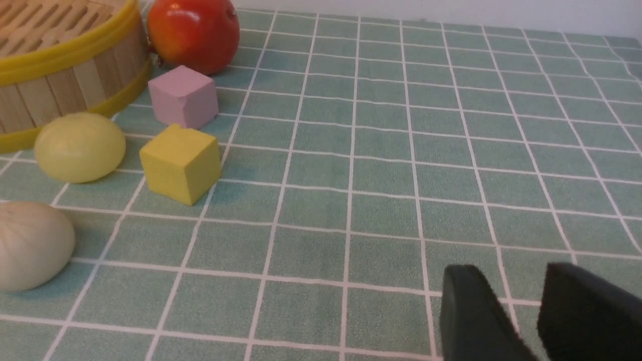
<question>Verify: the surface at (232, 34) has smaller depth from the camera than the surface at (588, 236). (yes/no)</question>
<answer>no</answer>
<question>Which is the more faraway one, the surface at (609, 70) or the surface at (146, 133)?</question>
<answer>the surface at (609, 70)</answer>
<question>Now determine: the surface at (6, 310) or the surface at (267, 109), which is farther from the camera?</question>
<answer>the surface at (267, 109)</answer>
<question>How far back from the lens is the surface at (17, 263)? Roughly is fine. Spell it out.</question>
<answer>twenty-three centimetres</answer>
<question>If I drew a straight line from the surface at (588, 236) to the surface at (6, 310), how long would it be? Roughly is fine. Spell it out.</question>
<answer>thirty-five centimetres</answer>
